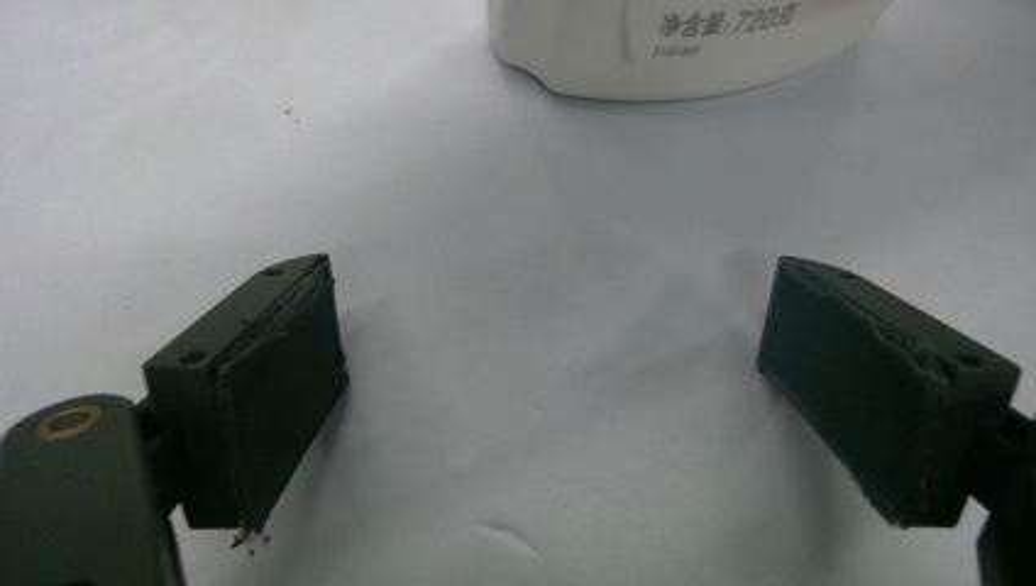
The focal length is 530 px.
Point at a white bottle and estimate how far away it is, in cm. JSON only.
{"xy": [609, 50], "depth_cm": 11.2}
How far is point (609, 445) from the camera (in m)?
0.093
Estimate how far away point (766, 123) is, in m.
0.126
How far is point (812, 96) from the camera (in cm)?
13.0
